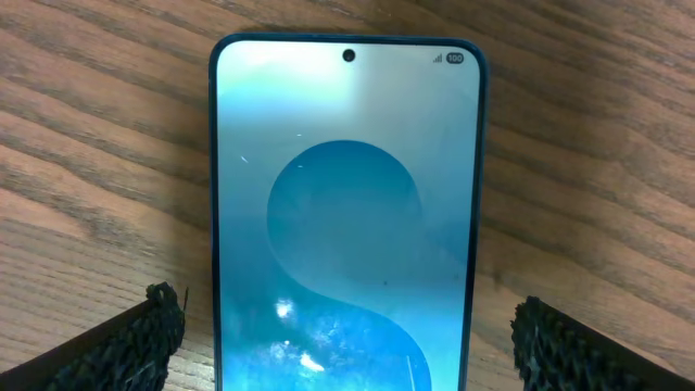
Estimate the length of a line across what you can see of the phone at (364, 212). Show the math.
True size ≈ 7.4 cm
Endpoints: (212, 212), (478, 212)
Size in the image = 478 − 212 = 266 px
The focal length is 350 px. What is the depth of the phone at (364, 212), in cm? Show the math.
Distance from the camera = focal length × true size / size in the image = 350 × 7.4 / 266 = 9.7 cm
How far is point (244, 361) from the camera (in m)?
0.10
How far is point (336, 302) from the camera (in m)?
0.10
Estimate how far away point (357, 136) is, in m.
0.10
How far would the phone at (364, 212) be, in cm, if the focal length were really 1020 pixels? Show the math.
Distance from the camera = focal length × true size / size in the image = 1020 × 7.4 / 266 = 28.4 cm
